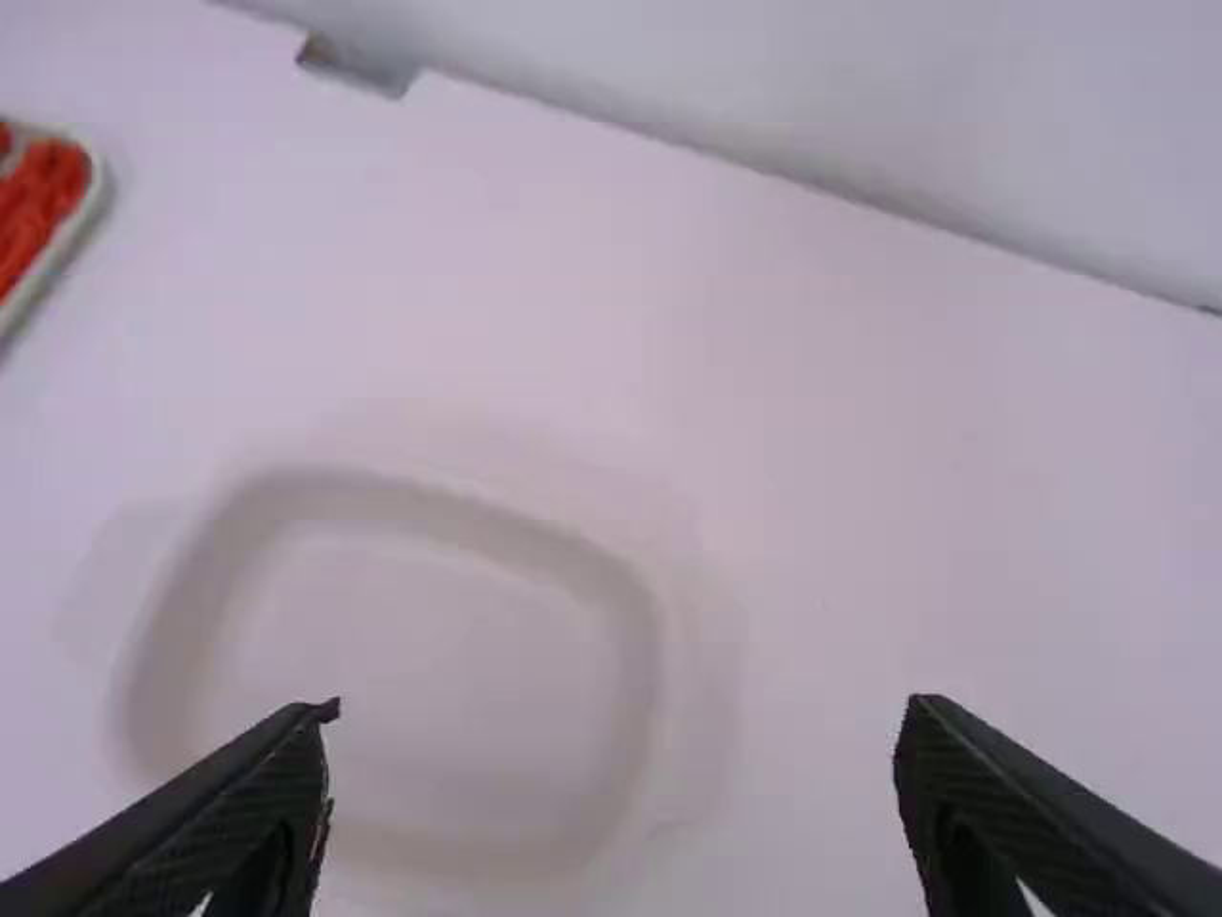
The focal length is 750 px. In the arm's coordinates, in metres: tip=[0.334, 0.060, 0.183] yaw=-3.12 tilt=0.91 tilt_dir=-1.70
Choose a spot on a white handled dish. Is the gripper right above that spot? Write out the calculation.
White handled dish: at (392, 575)
Where the gripper would land: (516, 795)
Error right in the image ~ -0.056 m
Error up in the image ~ 0.085 m
Image right, in the arm's axes = (cos(yaw), sin(yaw)) = (cos(-3.12), sin(-3.12)) = (-1.000, -0.022)
Image up, in the arm's axes = (-sin(yaw), cos(yaw)) = (0.022, -1.000)
Move = error right * image right + error up * image up = -0.056 * (-1.000, -0.022) + 0.085 * (0.022, -1.000) = (0.058, -0.084) m
New position = tip + move = (0.334, 0.060) + (0.058, -0.084) = (0.392, -0.024) m
Distance to move = sqrt(0.058**2 + (-0.084)**2) = 0.102 m
Lined up (within 0.02 m)? 0.102 >= 0.02, so no
